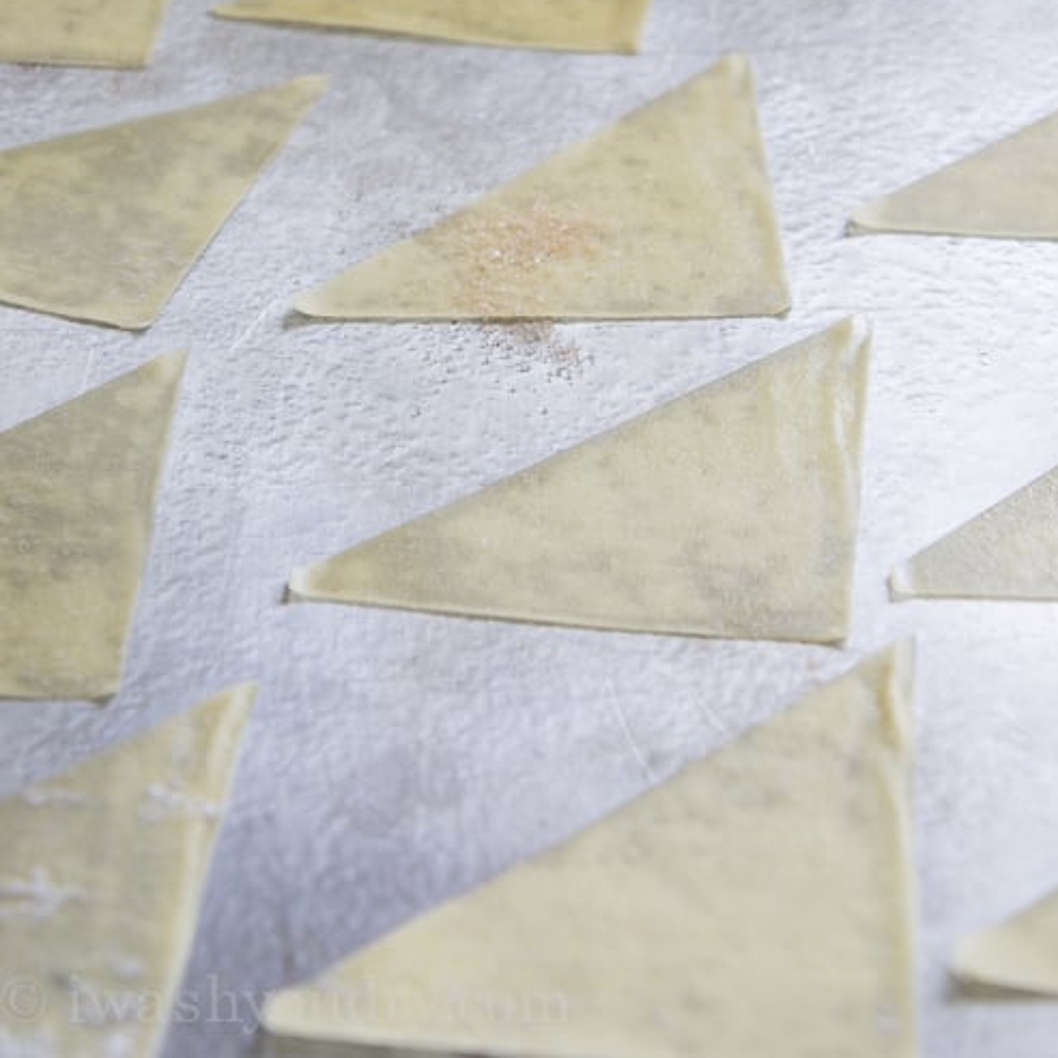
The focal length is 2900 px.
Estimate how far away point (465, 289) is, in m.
0.467
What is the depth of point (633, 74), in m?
0.512
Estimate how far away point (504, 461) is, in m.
0.440
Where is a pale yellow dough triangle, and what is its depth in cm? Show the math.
Position in the image: (678, 914)
Edge pixels: (278, 1031), (904, 831)
Size in pixels = √((904 - 278)² + (1031 - 831)²) = 657 px
Physical size ≈ 8.6 cm
Depth = focal length · physical size / size in pixels = 2900 · 8.6 / 657 = 38.0 cm
